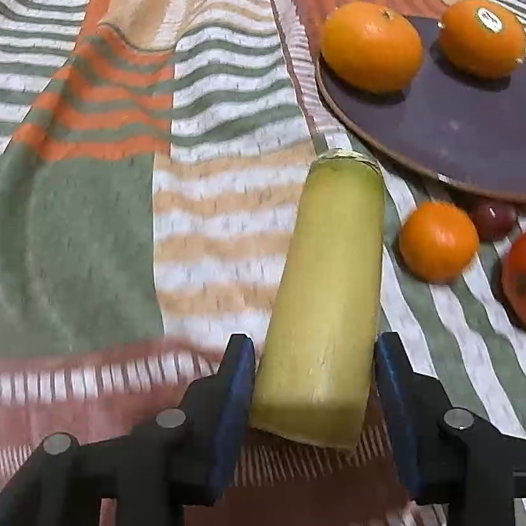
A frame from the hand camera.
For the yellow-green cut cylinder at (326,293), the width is 3.4 centimeters.
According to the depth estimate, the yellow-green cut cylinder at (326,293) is 12.1 centimeters from the camera.
